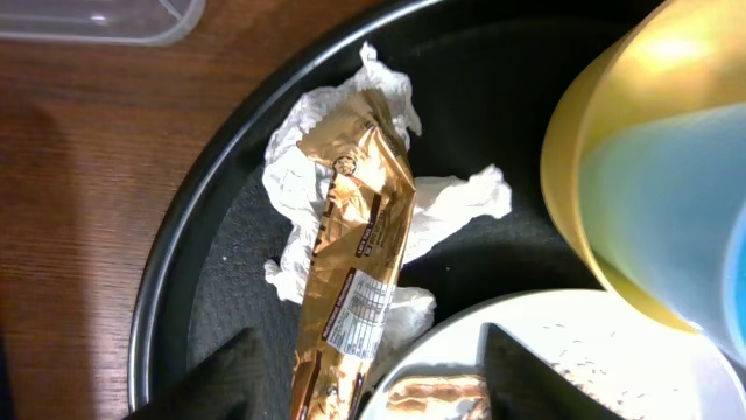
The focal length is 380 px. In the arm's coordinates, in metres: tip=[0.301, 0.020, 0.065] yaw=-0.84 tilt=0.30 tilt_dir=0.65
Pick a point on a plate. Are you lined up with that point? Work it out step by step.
Plate: pixel (664, 372)
Going straight down, the gripper lands at: (369, 301)
Gap right in the image ≈ 0.144 m
Gap up in the image ≈ -0.057 m
Image right, in the arm's axes = (cos(yaw), sin(yaw)) = (cos(-0.84), sin(-0.84)) = (0.667, -0.745)
Image up, in the arm's axes = (-sin(yaw), cos(yaw)) = (0.745, 0.667)
Move = gap right · image right + gap up · image up = 0.144 · (0.667, -0.745) + (-0.057) · (0.745, 0.667) = (0.054, -0.145) m
New position = tip + move = (0.301, 0.020) + (0.054, -0.145) = (0.355, -0.125) m
Length of the move = √(0.054² + (-0.145)²) = 0.155 m
Lined up (within 0.02 m)? 0.155 ≥ 0.02, so no
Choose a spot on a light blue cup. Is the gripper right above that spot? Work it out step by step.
Light blue cup: pixel (664, 170)
Going straight down, the gripper lands at: (369, 301)
Gap right in the image ≈ 0.080 m
Gap up in the image ≈ 0.044 m
Image right, in the arm's axes = (cos(yaw), sin(yaw)) = (cos(-0.84), sin(-0.84)) = (0.667, -0.745)
Image up, in the arm's axes = (-sin(yaw), cos(yaw)) = (0.745, 0.667)
Move = gap right · image right + gap up · image up = 0.080 · (0.667, -0.745) + 0.044 · (0.745, 0.667) = (0.086, -0.030) m
New position = tip + move = (0.301, 0.020) + (0.086, -0.030) = (0.387, -0.010) m
Length of the move = √(0.086² + (-0.030)²) = 0.091 m
Lined up (within 0.02 m)? 0.091 ≥ 0.02, so no
